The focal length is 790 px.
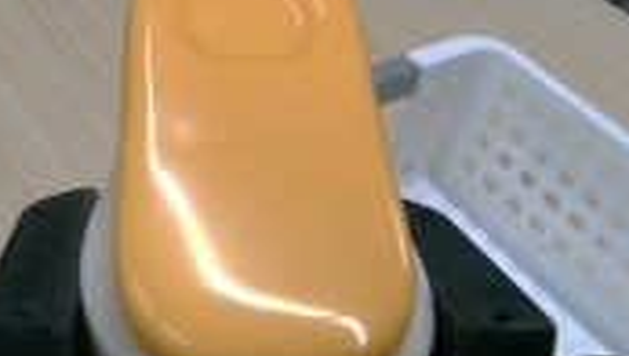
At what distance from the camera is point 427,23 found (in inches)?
20.29

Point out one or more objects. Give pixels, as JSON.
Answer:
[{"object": "orange lid", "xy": [259, 165]}]

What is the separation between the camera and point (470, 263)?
8.9 cm

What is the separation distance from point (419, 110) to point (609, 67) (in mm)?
203

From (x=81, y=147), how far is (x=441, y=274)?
32.0 centimetres

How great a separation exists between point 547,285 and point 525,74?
92mm

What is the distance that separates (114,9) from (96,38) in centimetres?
3.1

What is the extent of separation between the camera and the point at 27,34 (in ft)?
1.423

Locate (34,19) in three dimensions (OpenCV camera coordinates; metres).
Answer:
(-0.163, -0.093, 0.444)

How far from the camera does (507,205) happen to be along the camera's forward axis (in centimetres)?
38.4

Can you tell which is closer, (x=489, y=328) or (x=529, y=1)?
(x=489, y=328)

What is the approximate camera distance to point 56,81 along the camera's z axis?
0.410m

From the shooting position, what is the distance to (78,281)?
7.6 centimetres

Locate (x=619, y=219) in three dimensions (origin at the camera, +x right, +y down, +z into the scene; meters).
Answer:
(0.118, 0.017, 0.345)

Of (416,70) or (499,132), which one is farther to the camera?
(499,132)

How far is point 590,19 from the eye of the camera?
21.84 inches

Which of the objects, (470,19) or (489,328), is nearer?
(489,328)

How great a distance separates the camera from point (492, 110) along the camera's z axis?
1.236 ft
